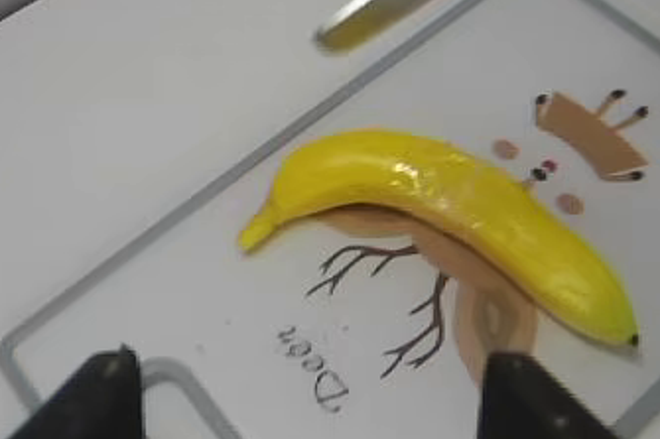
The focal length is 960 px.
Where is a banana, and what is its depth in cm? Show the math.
Pixel: (424, 178)
Endpoints: (274, 178), (604, 263)
Apparent size = √((604 − 274)² + (263 − 178)²) = 341 px
Real size ≈ 15.8 cm
Distance from the camera = focal length × real size / apparent size = 960 × 15.8 / 341 = 44.5 cm
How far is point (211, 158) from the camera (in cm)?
52.1
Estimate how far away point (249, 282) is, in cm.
47.3
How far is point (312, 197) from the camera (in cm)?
46.9
